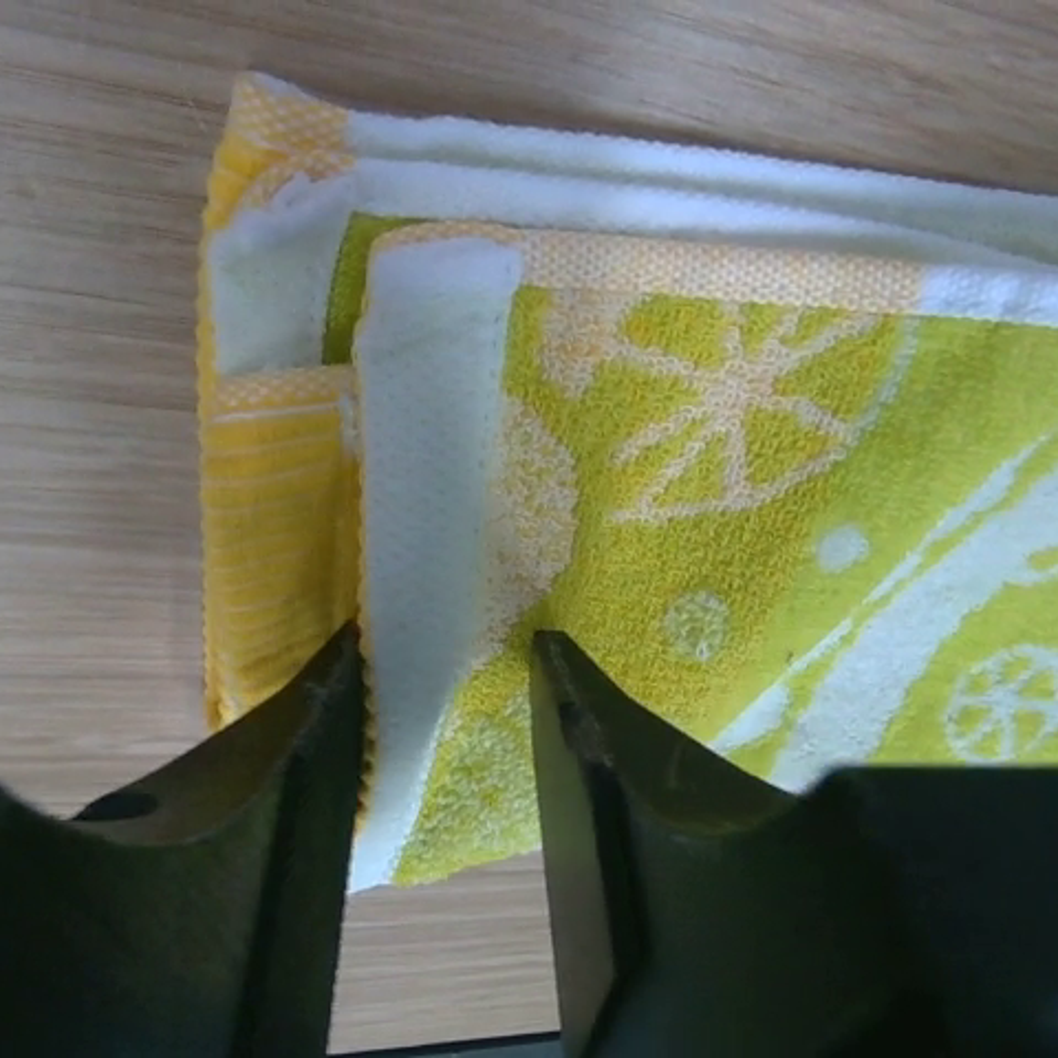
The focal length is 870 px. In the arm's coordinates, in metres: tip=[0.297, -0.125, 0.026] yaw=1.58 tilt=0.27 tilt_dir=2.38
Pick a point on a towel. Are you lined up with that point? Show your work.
Towel: pixel (807, 435)
Spot straight below the gripper: (454, 639)
Gap right in the picture: about 0.056 m
Gap up in the picture: about 0.035 m
Picture right, in the arm's axes = (cos(yaw), sin(yaw)) = (cos(1.58), sin(1.58)) = (-0.009, 1.000)
Picture up, in the arm's axes = (-sin(yaw), cos(yaw)) = (-1.000, -0.009)
Move = gap right * picture right + gap up * picture up = 0.056 * (-0.009, 1.000) + 0.035 * (-1.000, -0.009) = (-0.036, 0.056) m
Goal = tip + move = (0.297, -0.125) + (-0.036, 0.056) = (0.261, -0.069) m
Length of the move = sqrt((-0.036)^2 + 0.056^2) = 0.067 m
Lined up (within 0.02 m)? 0.067 >= 0.02, so no
